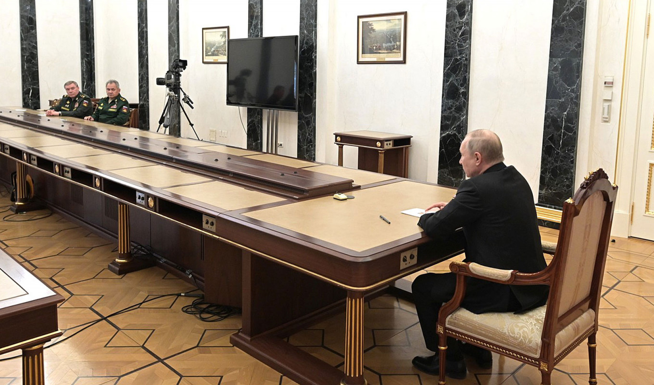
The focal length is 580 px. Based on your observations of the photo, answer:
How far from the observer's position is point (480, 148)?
240cm

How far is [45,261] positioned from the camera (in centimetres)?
418

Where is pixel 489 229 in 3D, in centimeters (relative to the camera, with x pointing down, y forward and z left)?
(15, 230, -64)

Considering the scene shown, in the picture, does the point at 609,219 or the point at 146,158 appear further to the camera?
the point at 146,158

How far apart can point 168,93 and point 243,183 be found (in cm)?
571

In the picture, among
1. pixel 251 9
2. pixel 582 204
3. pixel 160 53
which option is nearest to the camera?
pixel 582 204

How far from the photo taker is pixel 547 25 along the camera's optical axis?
4980 mm

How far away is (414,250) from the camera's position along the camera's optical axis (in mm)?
2297

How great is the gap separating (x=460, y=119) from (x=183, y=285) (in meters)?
3.25

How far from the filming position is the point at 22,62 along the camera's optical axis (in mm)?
9766

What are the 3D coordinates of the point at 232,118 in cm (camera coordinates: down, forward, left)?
(-105, 837, 135)

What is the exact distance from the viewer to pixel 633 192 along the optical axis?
16.0ft

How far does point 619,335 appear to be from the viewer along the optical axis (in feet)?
10.1

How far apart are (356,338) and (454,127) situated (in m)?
3.88

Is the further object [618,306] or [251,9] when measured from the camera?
[251,9]

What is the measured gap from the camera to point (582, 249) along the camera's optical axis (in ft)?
7.17

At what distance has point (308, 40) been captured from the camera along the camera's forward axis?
7.00 m

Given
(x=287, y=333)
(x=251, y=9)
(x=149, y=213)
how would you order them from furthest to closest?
(x=251, y=9)
(x=149, y=213)
(x=287, y=333)

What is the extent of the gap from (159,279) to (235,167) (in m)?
0.93

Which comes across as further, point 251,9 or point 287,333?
point 251,9

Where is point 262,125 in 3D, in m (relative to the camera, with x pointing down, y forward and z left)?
(-0.91, 7.91, 0.87)

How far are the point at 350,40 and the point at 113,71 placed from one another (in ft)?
18.4

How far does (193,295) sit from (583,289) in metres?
2.18
